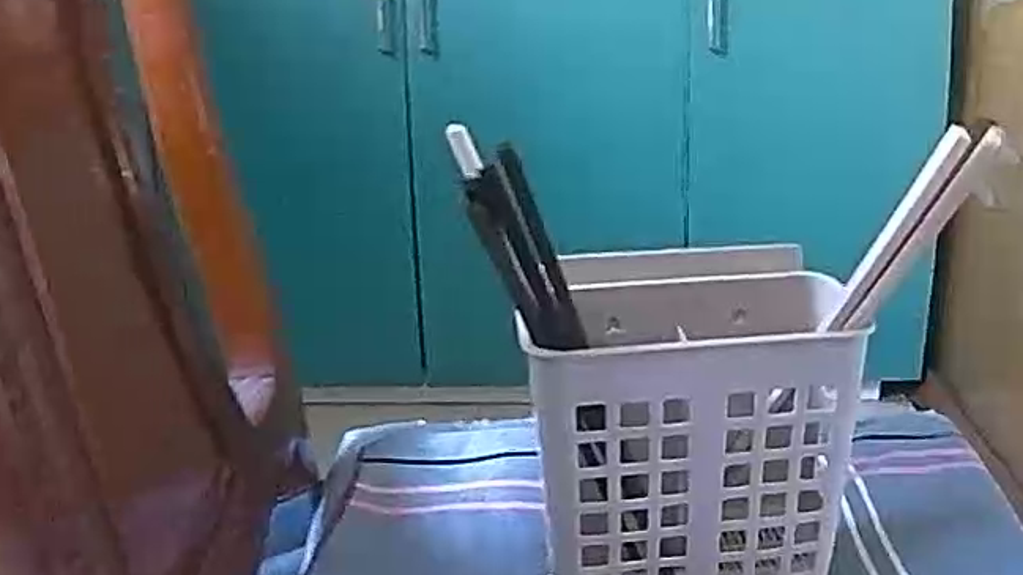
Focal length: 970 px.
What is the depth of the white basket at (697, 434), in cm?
41.2
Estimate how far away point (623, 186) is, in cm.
144.1
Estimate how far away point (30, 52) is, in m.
0.276
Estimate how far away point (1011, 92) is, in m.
1.221
